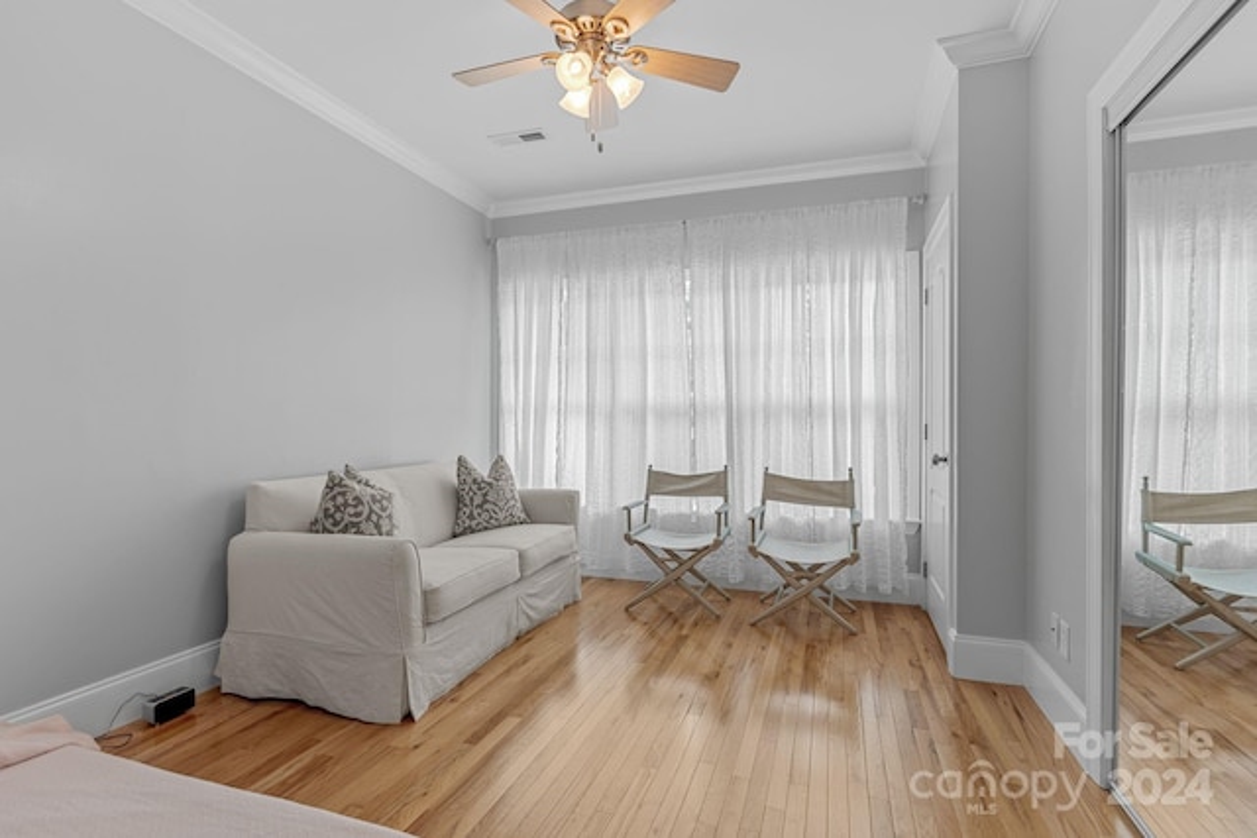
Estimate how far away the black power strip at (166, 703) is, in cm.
243.6
